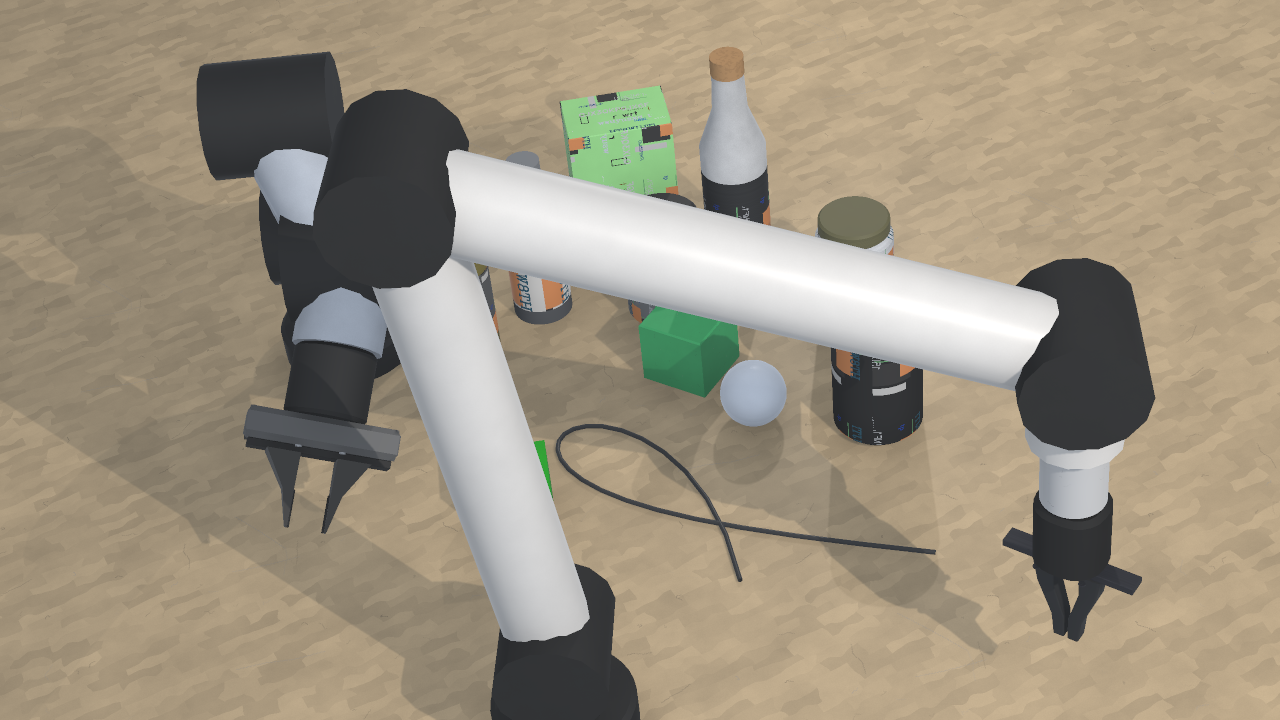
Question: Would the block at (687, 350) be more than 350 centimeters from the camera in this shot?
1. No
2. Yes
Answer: 1

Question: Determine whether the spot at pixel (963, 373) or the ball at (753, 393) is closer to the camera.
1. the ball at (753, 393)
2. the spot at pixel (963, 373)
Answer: 2

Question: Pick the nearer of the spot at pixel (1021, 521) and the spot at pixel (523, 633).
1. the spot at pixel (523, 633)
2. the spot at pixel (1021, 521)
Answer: 1

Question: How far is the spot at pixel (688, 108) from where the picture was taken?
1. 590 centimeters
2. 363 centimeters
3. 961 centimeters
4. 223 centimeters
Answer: 4

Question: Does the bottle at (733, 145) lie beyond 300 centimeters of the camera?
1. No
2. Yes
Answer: 1

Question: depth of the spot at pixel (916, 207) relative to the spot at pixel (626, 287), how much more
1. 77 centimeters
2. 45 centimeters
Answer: 1

